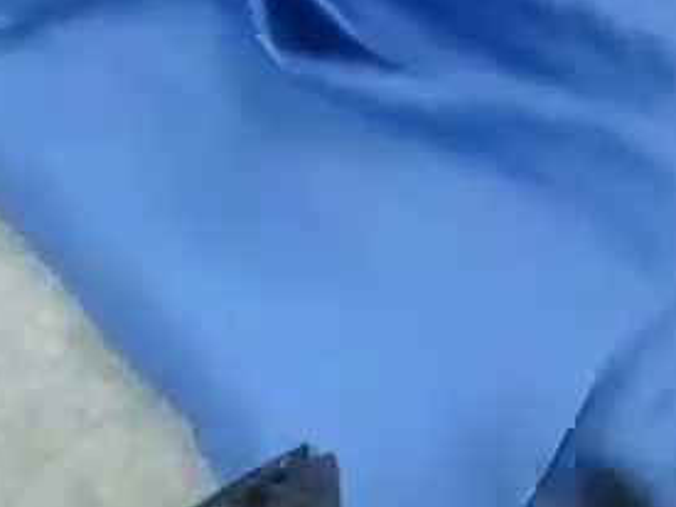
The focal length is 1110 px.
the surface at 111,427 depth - 0.201 meters.
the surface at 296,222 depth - 0.180 meters.
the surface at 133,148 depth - 0.177 meters.
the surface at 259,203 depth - 0.179 meters.
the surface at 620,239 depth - 0.180 meters.
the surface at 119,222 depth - 0.180 meters.
